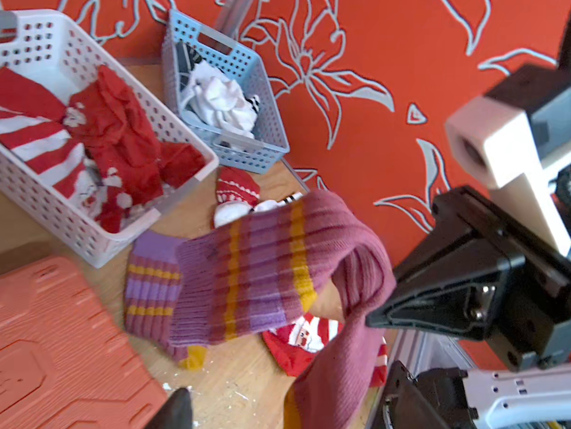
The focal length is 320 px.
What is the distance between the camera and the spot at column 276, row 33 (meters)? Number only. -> 0.727
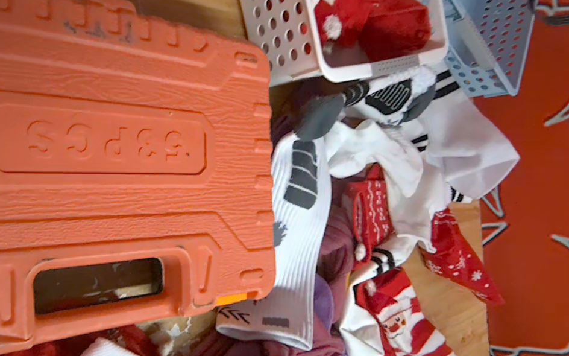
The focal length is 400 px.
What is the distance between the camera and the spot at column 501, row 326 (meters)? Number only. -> 0.783
